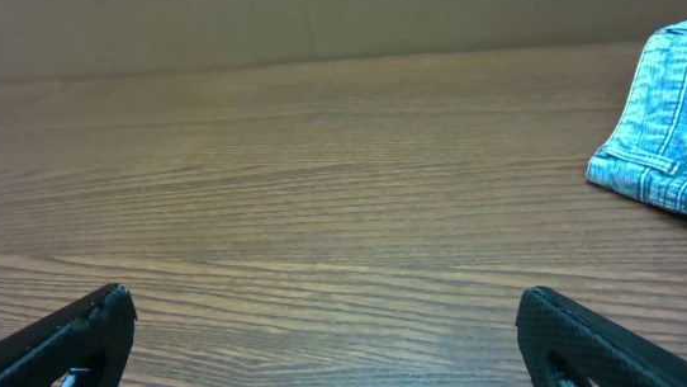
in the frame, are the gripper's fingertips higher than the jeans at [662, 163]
no
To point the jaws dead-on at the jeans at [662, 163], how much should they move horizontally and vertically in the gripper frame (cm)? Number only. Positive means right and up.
+23.7, -5.2
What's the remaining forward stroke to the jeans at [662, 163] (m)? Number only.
0.190
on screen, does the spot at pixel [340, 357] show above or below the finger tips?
below
